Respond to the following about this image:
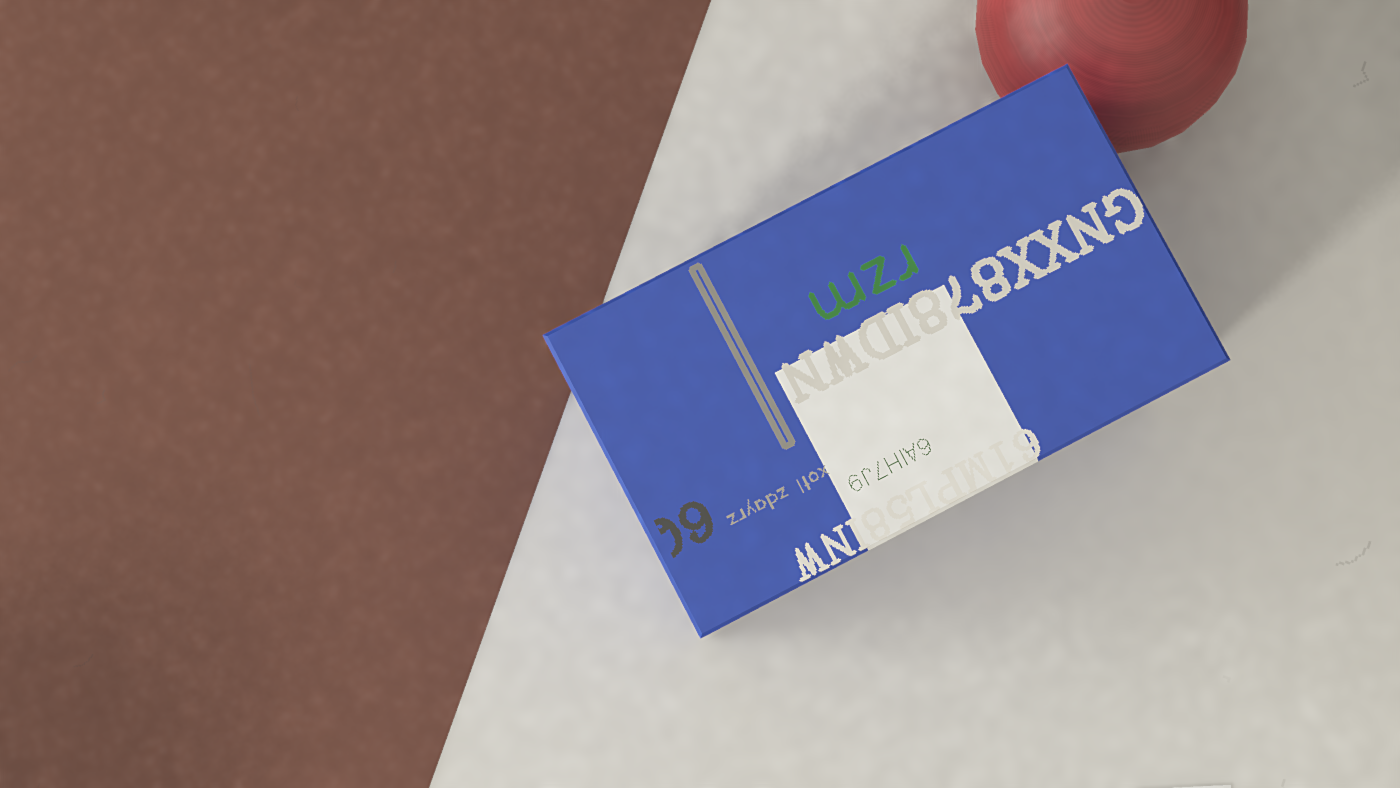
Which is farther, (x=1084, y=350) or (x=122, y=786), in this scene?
(x=122, y=786)

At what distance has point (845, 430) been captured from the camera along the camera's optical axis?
47.0cm

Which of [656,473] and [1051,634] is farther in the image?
[1051,634]

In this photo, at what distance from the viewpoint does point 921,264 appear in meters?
0.474

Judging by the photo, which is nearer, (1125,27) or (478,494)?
(1125,27)

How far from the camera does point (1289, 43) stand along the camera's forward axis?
22.32 inches

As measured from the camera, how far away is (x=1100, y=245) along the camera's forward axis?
474mm

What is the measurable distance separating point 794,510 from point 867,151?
0.129 meters

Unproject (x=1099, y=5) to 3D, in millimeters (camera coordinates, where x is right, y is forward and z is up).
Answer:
(88, 510, 86)

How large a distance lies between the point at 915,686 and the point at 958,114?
0.459 feet

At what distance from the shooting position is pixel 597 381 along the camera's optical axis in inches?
18.57

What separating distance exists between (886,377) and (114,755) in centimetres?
21.4

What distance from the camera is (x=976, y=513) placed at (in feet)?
1.822

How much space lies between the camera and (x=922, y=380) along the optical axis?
1.547ft

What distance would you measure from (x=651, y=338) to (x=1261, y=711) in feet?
0.608

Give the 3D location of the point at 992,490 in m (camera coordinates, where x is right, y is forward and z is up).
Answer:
(0.071, 0.556, -0.023)

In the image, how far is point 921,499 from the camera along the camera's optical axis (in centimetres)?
46.9

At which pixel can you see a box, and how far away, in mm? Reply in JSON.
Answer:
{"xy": [884, 350], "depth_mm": 472}
